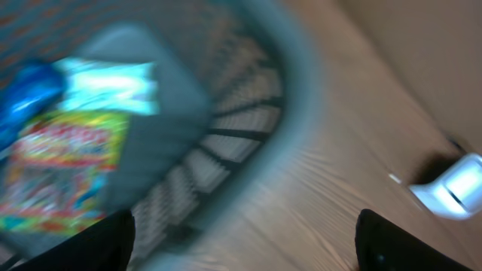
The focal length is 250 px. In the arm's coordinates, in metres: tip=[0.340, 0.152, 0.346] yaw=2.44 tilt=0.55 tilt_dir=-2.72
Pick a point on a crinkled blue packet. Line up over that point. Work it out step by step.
Crinkled blue packet: at (35, 89)
Spot straight below the gripper: (189, 161)
Offset right in the picture ≈ -0.205 m
Offset up in the picture ≈ 0.099 m
Picture right, in the arm's axes = (cos(yaw), sin(yaw)) = (cos(2.44), sin(2.44)) = (-0.764, 0.645)
Picture up, in the arm's axes = (-sin(yaw), cos(yaw)) = (-0.645, -0.764)
Move = offset right · picture right + offset up · picture up = -0.205 · (-0.764, 0.645) + 0.099 · (-0.645, -0.764) = (0.093, -0.208) m
Target = tip + move = (0.340, 0.152) + (0.093, -0.208) = (0.433, -0.056) m
Distance to move = √(0.093² + (-0.208)²) = 0.228 m
Lined up already (within 0.02 m)? 0.228 ≥ 0.02, so no
